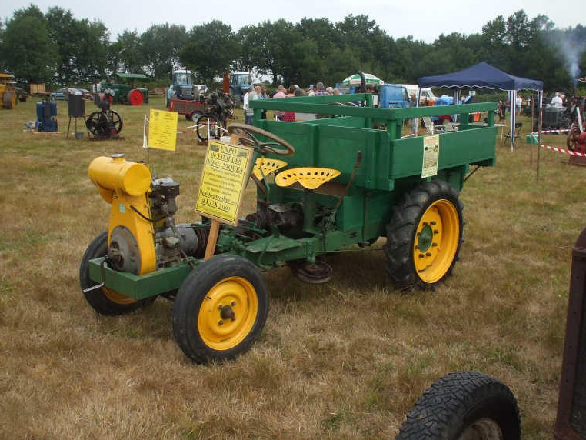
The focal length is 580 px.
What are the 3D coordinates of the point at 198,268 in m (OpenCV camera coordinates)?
(-0.57, 0.29, 3.43)

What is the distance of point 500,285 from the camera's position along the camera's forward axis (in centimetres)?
492

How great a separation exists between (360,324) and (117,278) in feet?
5.63

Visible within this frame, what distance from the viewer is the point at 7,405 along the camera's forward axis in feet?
9.97

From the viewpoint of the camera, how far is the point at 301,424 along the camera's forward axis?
2.98m

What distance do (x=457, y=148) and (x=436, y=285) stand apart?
3.78 ft

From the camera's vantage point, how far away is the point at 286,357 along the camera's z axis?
3.67 m

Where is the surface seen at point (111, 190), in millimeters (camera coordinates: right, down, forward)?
(-1197, -195, 3787)

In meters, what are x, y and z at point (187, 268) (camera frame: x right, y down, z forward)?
(-0.68, 0.31, 3.70)

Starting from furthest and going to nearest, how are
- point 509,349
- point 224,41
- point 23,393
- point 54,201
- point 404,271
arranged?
point 224,41
point 54,201
point 404,271
point 509,349
point 23,393

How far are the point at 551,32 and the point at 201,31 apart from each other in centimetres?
3770

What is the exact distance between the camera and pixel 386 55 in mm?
70816

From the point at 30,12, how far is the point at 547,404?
7229cm

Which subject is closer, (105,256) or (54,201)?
(105,256)

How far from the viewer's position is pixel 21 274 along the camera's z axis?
502 cm

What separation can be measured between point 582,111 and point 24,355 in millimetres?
21899

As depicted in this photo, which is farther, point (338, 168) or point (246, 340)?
point (338, 168)

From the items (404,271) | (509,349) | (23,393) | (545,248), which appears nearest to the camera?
(23,393)

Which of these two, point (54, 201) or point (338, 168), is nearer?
point (338, 168)

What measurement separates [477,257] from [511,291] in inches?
39.5

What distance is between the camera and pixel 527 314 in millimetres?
4356

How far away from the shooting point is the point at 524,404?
3.21 m

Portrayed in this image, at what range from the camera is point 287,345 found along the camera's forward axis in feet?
12.5
